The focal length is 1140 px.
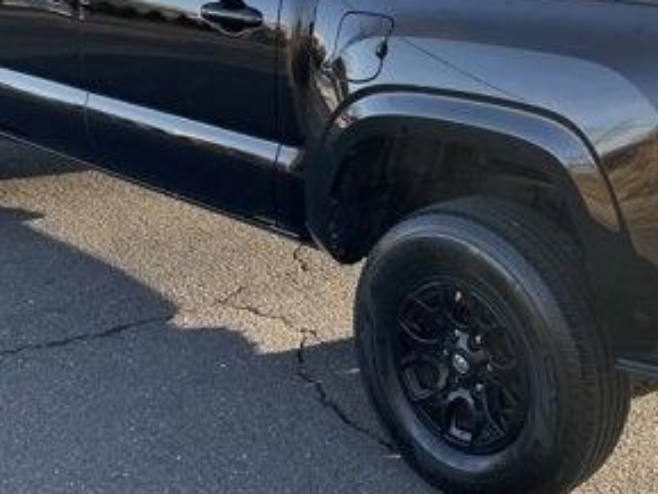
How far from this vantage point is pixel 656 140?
2418mm

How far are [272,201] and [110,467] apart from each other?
92cm

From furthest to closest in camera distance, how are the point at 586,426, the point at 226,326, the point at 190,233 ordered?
the point at 190,233
the point at 226,326
the point at 586,426

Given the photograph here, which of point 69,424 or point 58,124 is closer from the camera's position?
point 69,424

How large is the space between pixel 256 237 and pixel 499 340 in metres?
2.30

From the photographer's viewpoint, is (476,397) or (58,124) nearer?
(476,397)

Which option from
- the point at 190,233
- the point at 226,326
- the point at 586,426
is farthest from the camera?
the point at 190,233

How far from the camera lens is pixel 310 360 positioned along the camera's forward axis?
3.93m

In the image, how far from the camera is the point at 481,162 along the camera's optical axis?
10.2ft

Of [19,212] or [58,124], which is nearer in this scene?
[58,124]

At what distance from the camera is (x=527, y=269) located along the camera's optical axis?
2740 mm

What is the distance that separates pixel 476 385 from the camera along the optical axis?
3.03 metres

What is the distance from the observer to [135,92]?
3999mm

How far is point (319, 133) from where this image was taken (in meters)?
3.28

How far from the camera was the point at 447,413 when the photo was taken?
311cm

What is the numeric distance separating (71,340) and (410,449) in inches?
59.3

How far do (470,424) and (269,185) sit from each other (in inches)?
39.8

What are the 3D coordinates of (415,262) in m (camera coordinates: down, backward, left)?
(0.04, -3.01, -0.23)

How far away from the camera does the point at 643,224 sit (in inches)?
98.5

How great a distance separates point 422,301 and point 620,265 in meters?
0.66

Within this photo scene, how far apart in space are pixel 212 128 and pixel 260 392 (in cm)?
86

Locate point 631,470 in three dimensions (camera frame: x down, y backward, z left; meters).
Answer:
(0.64, -3.20, -0.86)

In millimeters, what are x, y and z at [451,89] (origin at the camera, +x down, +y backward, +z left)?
(-396, -2840, -309)
